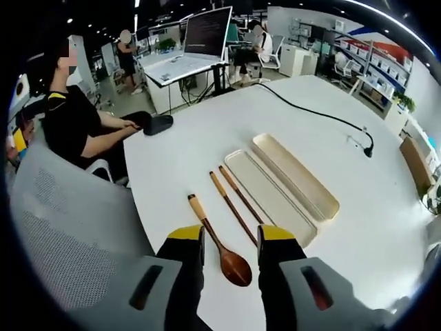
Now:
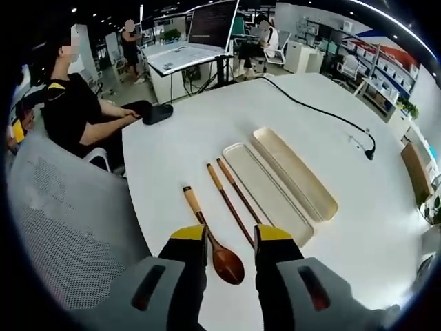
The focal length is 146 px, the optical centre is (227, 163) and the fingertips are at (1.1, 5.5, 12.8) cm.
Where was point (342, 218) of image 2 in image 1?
[345, 217]
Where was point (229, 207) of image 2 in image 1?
[234, 212]
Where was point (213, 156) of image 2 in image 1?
[215, 164]
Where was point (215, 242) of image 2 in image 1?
[221, 246]
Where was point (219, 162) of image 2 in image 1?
[221, 169]
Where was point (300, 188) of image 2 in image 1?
[301, 190]
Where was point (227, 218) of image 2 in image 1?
[232, 223]
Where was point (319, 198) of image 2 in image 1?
[320, 198]
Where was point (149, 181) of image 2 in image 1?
[154, 190]
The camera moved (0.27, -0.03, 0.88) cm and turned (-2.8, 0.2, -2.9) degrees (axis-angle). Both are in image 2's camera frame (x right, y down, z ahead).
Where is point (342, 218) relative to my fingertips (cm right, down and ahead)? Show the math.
Same point in image 1: (345, 217)
Lens distortion: too large to triangulate
Depth ≈ 21.8 cm
Right of the camera ≈ 24.3 cm
Down from the camera ≈ 11.8 cm
From the fingertips = (right, down, depth) - fingertips = (24.3, 11.8, 21.8) - (1.1, 5.5, 12.8) = (23.2, 6.3, 9.0) cm
Would closing now pinch that exact spot? no
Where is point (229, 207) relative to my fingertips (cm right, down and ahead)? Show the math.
Same point in image 1: (234, 212)
Lens distortion: small
Without the rotation = (234, 212) rotated by (2.8, -0.2, 2.9) degrees = (231, 204)
Disparity in y = 204 - 207 = -3 px, too small to triangulate
Depth ≈ 24.0 cm
Right of the camera ≈ 0.4 cm
Down from the camera ≈ 7.6 cm
From the fingertips = (right, down, depth) - fingertips = (0.4, 7.6, 24.0) - (1.1, 5.5, 12.8) = (-0.7, 2.1, 11.2) cm
Would closing now pinch that exact spot? no
